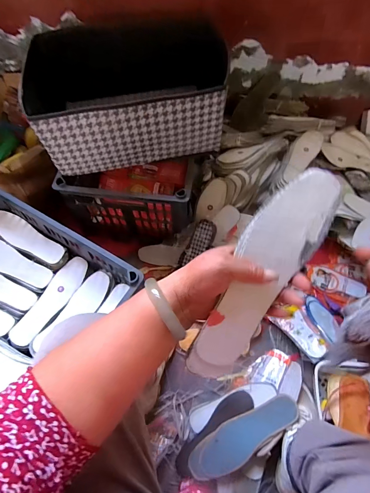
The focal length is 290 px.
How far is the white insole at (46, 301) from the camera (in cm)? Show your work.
Edges: (84, 260), (14, 346)
Physical span ≈ 26.6 cm
Span in the image = √((84 - 14)² + (346 - 260)²) = 111 px
Depth = focal length × physical span / span in the image = 290 × 26.6 / 111 = 69.5 cm
